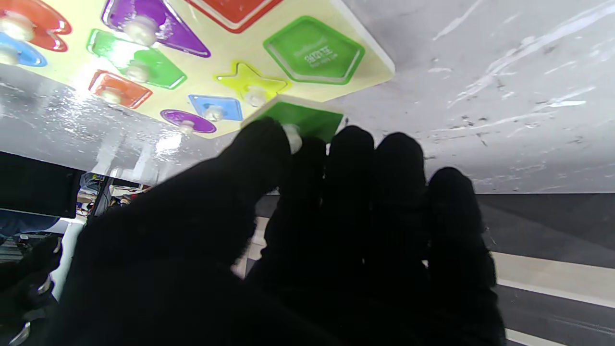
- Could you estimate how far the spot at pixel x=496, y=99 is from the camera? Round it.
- approximately 6 inches
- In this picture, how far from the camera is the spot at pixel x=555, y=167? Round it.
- approximately 10 inches
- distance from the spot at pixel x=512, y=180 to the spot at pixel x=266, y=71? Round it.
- approximately 12 inches
